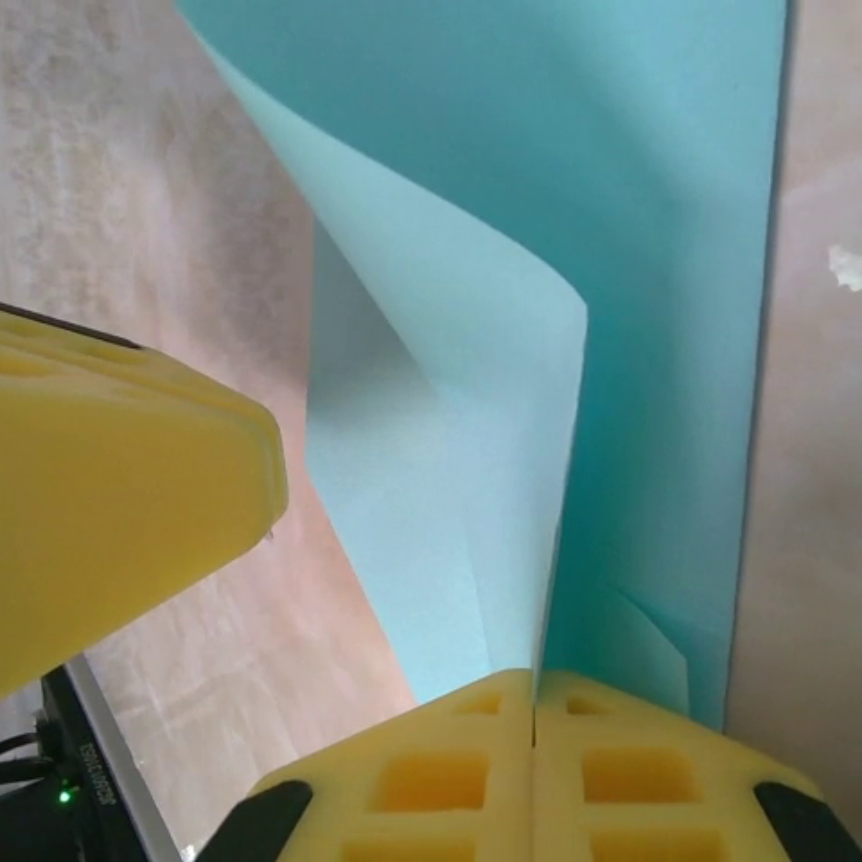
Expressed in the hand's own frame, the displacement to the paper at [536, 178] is 0 mm left, 63 mm up and 29 mm forward.
